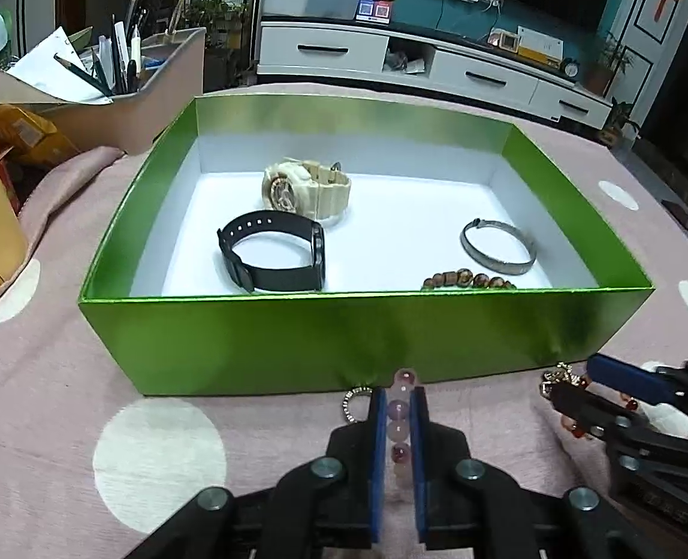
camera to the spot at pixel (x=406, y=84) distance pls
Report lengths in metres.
~1.640 metres
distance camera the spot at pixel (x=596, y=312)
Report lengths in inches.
~6.1 inches
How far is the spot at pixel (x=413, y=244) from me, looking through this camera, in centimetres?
~25.9 centimetres
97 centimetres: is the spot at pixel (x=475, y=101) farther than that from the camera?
yep
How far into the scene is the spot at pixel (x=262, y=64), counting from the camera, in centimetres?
~152.6 centimetres
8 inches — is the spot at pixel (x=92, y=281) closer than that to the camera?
yep
